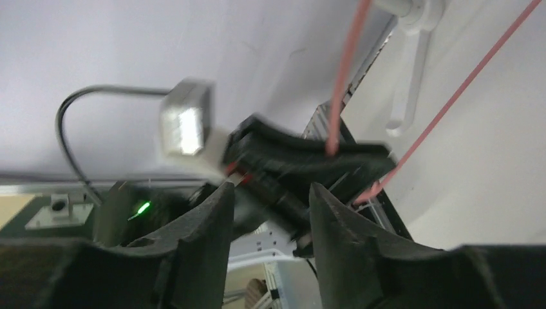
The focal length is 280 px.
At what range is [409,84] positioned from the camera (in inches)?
16.81

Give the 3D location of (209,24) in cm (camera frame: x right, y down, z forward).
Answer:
(-11.2, -22.2, 47.1)

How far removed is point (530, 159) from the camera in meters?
0.30

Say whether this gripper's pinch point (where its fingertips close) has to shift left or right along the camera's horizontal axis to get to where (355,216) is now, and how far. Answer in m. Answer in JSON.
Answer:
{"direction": "right", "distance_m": 0.030}

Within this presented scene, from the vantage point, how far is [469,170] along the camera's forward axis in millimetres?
358

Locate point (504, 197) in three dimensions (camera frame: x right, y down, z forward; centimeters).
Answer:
(26.8, 5.1, 32.1)

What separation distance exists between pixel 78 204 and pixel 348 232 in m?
0.80

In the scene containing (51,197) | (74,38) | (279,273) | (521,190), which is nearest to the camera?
(521,190)

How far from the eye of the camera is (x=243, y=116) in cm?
65.5

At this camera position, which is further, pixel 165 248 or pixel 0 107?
pixel 0 107

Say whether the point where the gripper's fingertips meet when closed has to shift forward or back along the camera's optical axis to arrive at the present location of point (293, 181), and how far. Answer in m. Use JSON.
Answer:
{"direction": "forward", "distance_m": 0.069}

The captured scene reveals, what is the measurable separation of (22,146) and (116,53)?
0.998 ft

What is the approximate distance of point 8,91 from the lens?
0.47 m

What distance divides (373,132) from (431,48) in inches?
6.55

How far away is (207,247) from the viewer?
0.284 feet

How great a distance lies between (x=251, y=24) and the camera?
48.8cm

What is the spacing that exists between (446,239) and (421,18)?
1.047 feet

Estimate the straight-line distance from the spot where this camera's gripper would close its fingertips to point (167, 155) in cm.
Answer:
8.8

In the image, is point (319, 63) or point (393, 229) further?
point (319, 63)

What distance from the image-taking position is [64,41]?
436mm

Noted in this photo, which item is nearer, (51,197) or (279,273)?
(51,197)

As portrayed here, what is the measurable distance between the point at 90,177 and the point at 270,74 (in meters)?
0.51

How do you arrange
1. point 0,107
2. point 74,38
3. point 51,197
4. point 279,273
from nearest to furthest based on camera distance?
1. point 74,38
2. point 0,107
3. point 51,197
4. point 279,273

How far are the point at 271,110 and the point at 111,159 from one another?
396 mm

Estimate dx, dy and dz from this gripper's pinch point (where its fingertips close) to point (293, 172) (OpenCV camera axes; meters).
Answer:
(0.016, -0.003, 0.062)

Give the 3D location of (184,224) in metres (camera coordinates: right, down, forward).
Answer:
(-0.029, 0.022, 0.088)

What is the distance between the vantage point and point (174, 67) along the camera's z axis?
0.52 metres
